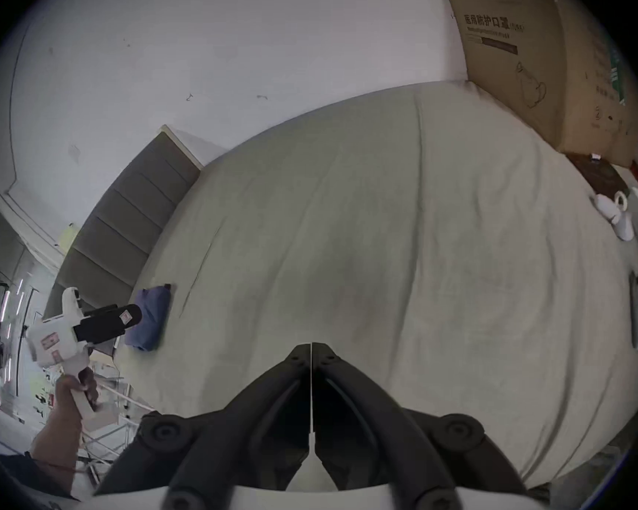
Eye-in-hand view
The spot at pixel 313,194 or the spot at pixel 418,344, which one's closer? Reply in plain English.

Pretty sure it's the spot at pixel 418,344.

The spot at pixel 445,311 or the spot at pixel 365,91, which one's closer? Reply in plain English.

Pretty sure it's the spot at pixel 445,311.

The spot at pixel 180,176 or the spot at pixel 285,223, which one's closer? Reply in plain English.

Pretty sure it's the spot at pixel 285,223.

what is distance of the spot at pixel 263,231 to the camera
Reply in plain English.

About 44.9 cm from the camera.

